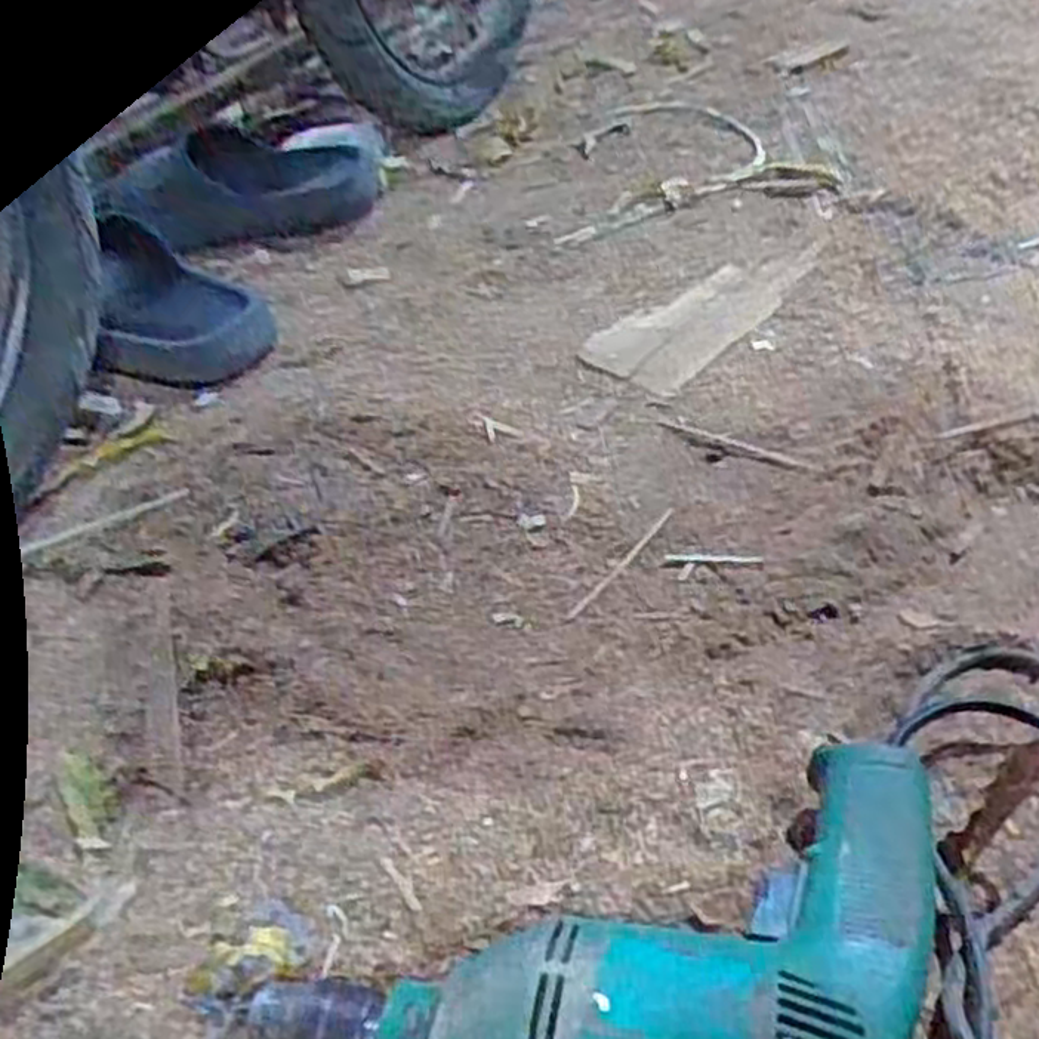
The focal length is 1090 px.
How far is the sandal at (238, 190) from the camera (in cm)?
95.8
